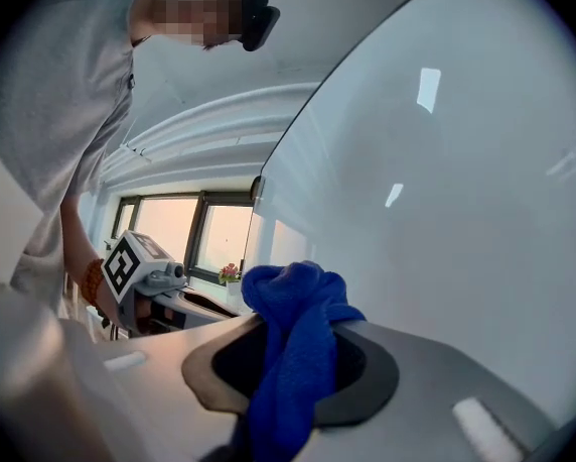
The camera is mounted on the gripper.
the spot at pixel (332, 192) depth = 244 millimetres
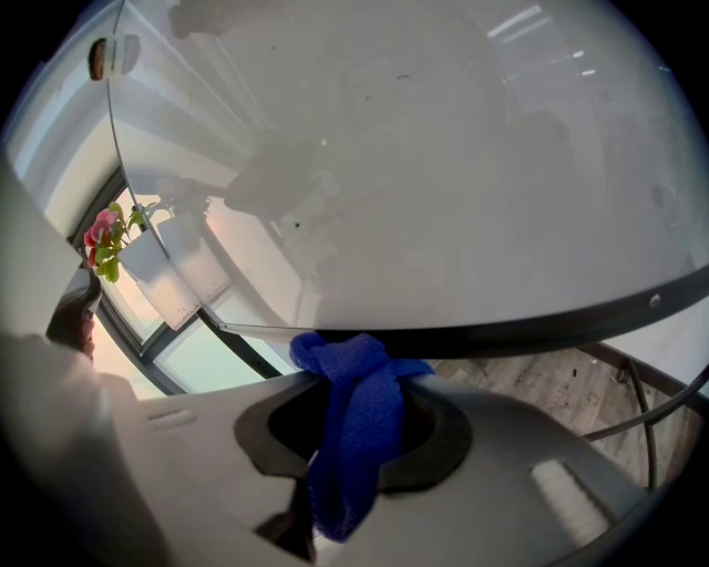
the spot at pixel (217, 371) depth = 772 millimetres
